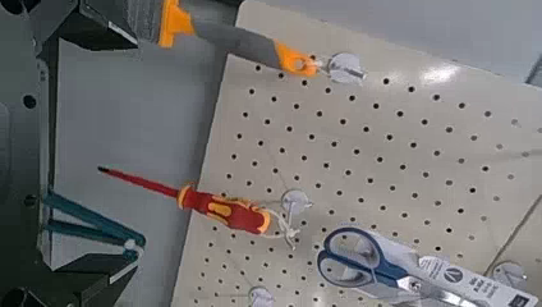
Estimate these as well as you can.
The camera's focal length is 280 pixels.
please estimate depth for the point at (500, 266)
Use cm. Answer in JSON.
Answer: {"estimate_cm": 34.6}
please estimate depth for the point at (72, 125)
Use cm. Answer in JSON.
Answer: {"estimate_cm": 43.0}
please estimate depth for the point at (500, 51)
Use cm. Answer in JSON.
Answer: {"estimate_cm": 31.1}
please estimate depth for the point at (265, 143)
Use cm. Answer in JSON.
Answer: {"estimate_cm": 35.4}
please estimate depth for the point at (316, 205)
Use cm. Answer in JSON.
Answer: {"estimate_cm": 36.6}
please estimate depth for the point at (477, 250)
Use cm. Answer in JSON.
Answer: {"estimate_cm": 34.8}
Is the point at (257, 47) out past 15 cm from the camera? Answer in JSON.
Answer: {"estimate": true}
